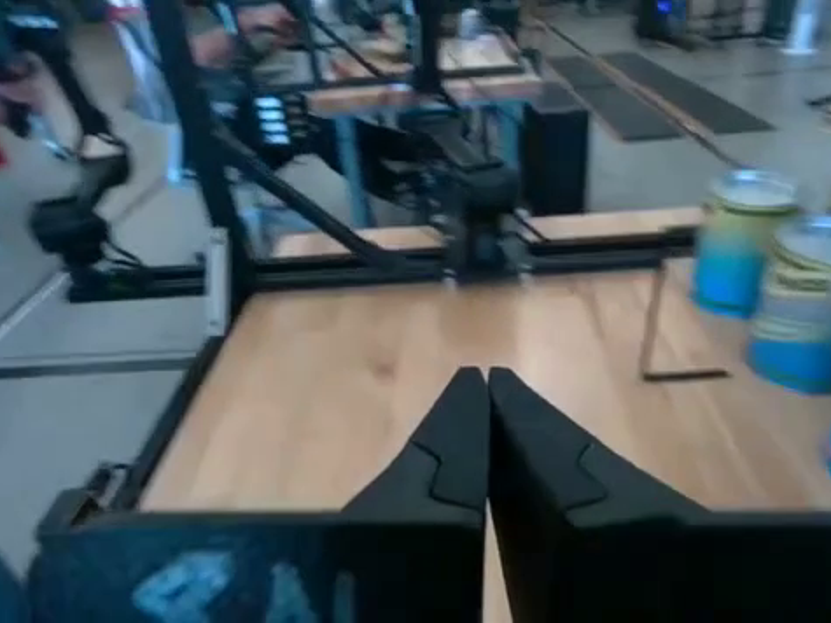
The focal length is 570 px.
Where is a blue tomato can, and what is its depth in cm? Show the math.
Location: (754, 196)
Endpoints: (714, 310), (764, 172)
Apparent span = sqrt((764 - 714)**2 + (310 - 172)**2) = 147 px
Physical span ~ 11.4 cm
Distance from the camera = focal length * physical span / apparent span = 570 * 11.4 / 147 = 44.2 cm
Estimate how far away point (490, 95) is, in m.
2.124
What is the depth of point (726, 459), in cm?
51.5
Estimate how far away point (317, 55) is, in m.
2.300
